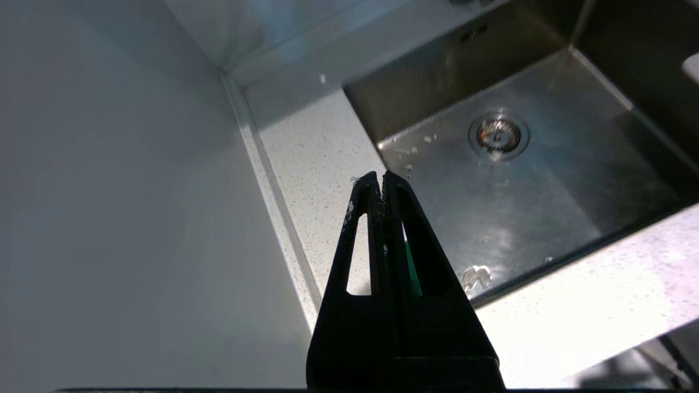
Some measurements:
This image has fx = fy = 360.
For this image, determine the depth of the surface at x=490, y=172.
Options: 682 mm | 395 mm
682 mm
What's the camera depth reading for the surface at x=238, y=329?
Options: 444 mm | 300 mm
300 mm
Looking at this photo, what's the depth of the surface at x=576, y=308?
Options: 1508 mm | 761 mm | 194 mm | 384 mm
384 mm
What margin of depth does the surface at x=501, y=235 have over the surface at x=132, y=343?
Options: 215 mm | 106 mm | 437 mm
437 mm
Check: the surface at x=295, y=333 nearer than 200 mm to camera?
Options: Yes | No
No
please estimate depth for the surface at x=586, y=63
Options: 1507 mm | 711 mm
711 mm
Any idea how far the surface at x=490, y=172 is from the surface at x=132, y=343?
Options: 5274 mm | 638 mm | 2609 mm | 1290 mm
638 mm
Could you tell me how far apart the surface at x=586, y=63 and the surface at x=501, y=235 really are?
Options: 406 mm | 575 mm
406 mm
